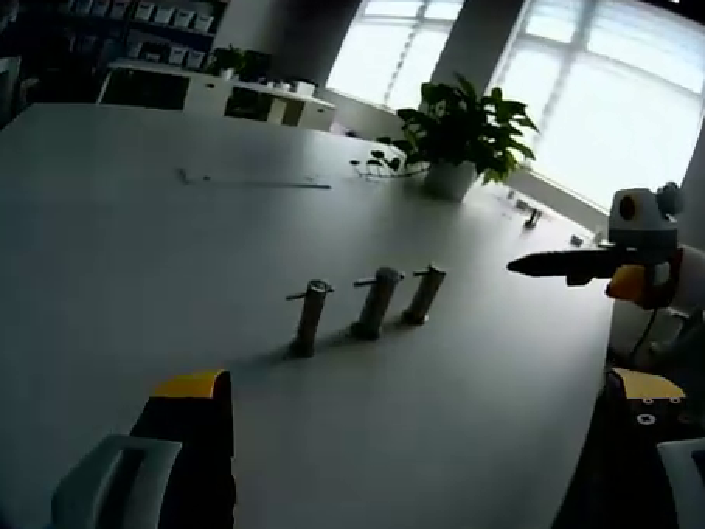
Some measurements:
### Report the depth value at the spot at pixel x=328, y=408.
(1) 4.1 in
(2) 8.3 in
2

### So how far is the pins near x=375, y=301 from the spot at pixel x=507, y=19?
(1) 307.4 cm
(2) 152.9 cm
1

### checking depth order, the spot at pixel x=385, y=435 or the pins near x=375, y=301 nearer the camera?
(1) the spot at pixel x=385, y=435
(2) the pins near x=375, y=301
1

